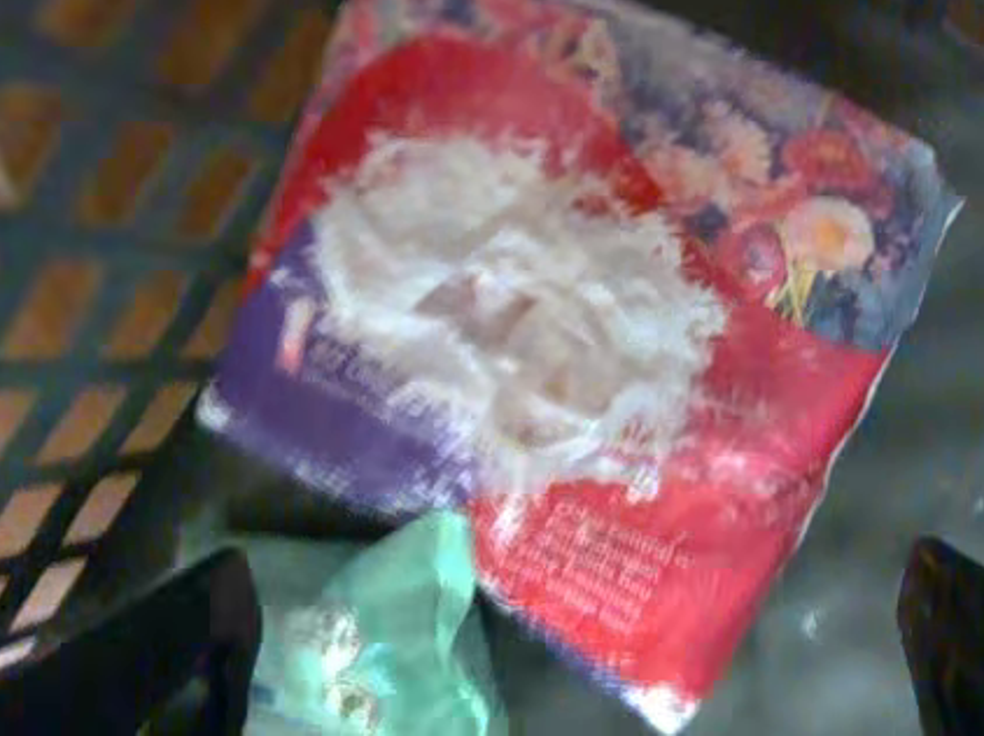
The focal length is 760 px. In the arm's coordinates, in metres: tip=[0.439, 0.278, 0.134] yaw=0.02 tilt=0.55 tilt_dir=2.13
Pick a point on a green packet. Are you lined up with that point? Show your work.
Green packet: at (385, 644)
Going straight down, the gripper lands at: (655, 503)
Gap right in the image ≈ -0.056 m
Gap up in the image ≈ -0.034 m
Image right, in the arm's axes = (cos(yaw), sin(yaw)) = (cos(0.02), sin(0.02)) = (1.000, 0.020)
Image up, in the arm's axes = (-sin(yaw), cos(yaw)) = (-0.020, 1.000)
Move = gap right × image right + gap up × image up = -0.056 × (1.000, 0.020) + (-0.034) × (-0.020, 1.000) = (-0.055, -0.035) m
Goal = tip + move = (0.439, 0.278) + (-0.055, -0.035) = (0.384, 0.243) m
Length of the move = √((-0.055)² + (-0.035)²) = 0.065 m
Lined up (within 0.02 m)? 0.065 ≥ 0.02, so no
